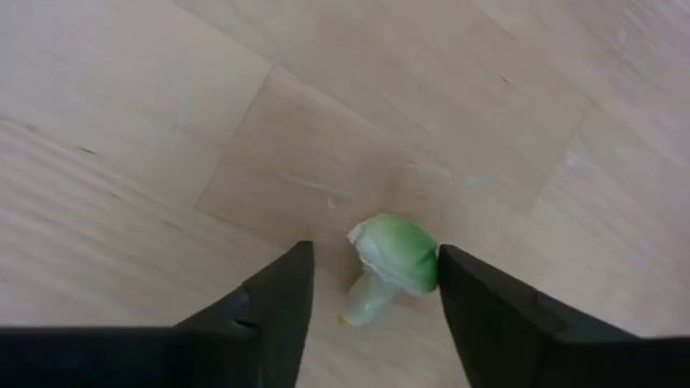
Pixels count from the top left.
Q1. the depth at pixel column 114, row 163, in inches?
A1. 3.7 inches

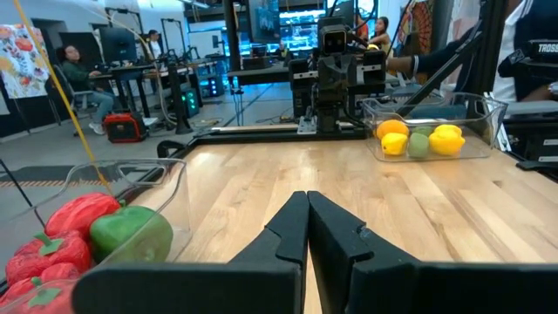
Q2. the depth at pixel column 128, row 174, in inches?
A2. 17.2 inches

